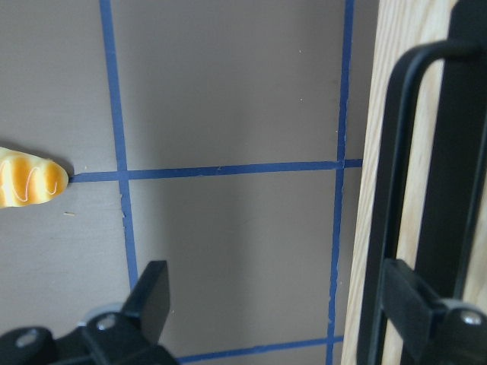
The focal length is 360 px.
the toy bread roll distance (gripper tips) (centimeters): 28
